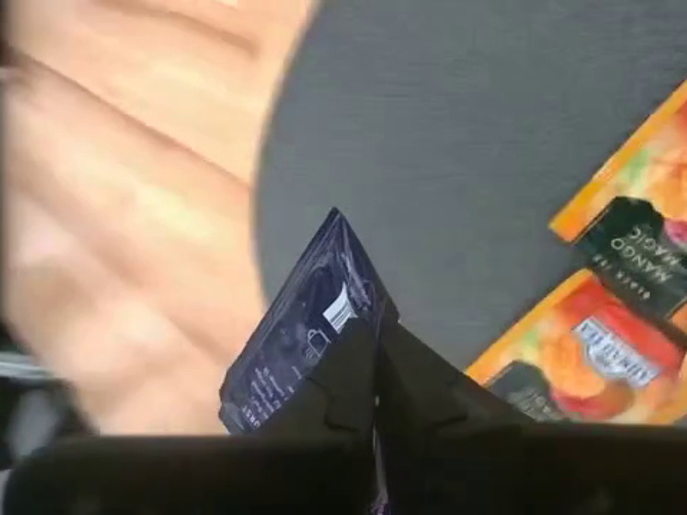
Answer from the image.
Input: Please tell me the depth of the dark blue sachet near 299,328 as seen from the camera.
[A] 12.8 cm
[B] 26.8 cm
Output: [A] 12.8 cm
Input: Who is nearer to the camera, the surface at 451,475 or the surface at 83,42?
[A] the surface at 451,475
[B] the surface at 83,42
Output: [A] the surface at 451,475
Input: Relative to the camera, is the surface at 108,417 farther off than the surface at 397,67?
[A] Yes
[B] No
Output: [A] Yes
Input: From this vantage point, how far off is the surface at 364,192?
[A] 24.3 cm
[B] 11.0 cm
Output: [A] 24.3 cm
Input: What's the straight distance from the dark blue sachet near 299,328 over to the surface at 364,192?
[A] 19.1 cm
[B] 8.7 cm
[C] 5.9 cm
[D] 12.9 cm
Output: [D] 12.9 cm
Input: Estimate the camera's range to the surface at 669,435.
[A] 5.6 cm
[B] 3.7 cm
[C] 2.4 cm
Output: [B] 3.7 cm
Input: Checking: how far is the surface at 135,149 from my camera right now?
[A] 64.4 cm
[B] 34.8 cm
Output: [B] 34.8 cm
